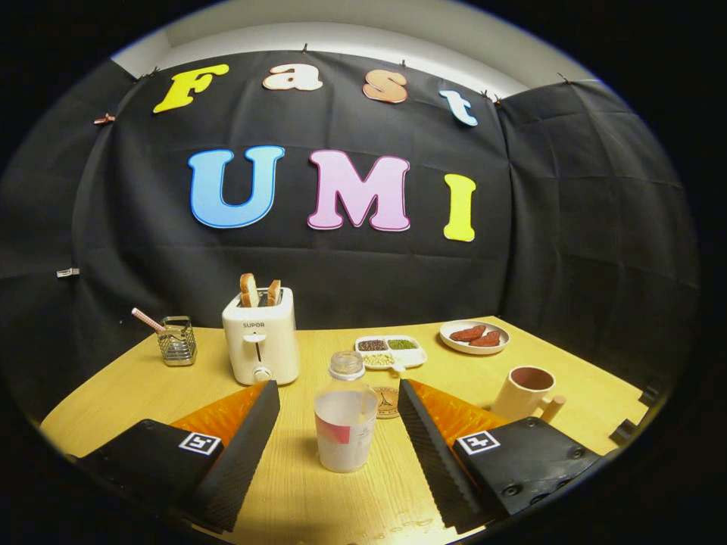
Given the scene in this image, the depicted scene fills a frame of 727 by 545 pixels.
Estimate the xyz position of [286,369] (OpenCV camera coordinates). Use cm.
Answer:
(-12.8, 18.7, 37.5)

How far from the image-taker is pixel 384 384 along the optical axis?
0.413 metres

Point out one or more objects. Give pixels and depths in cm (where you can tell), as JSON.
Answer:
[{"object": "juice bottle", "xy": [345, 415], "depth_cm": 17.4}, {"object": "counter", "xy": [307, 500]}]

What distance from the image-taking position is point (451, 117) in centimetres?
89.2

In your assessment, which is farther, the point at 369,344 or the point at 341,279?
the point at 341,279

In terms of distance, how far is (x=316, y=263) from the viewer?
74.3 cm

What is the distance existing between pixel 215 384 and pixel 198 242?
0.482 m

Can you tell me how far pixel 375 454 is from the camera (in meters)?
0.233

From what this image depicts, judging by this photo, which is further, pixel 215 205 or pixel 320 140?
pixel 320 140

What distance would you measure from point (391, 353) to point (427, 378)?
111 millimetres

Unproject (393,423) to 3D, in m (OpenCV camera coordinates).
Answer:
(0.049, 0.254, 0.300)

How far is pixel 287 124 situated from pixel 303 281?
61.2 cm

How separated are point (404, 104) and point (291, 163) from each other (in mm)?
605

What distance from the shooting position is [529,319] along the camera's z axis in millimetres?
978

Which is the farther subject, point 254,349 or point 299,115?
point 299,115

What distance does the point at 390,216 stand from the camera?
812 mm

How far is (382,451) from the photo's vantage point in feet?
0.782

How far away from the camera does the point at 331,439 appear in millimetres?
179
